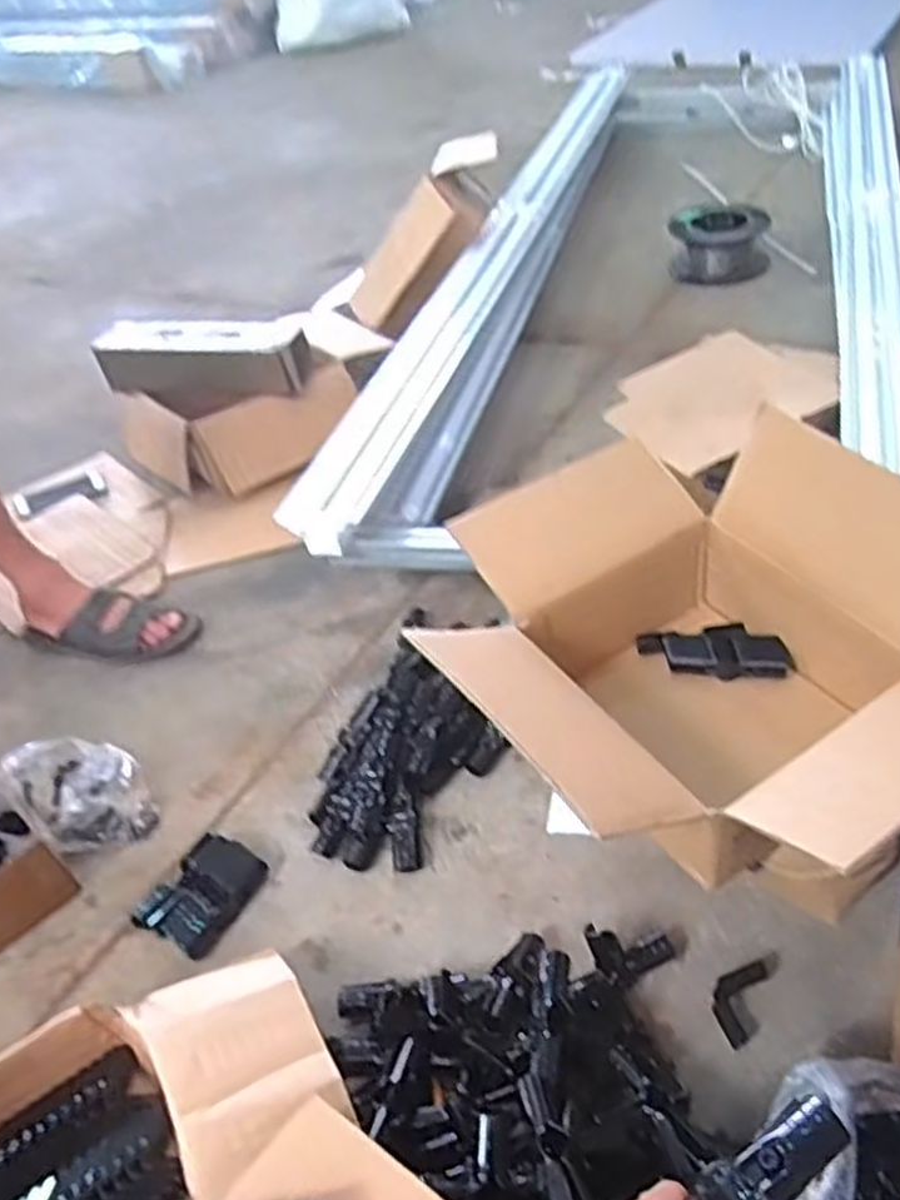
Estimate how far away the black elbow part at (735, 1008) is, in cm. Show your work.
Opposite edges: (763, 957), (735, 1052)
Physical span ≈ 10.0 cm
Span in the image = √((763 - 735)² + (1052 - 957)²) = 99 px
Focal length ≈ 910 px
Depth = focal length · physical span / span in the image = 910 · 10.0 / 99 = 91.9 cm
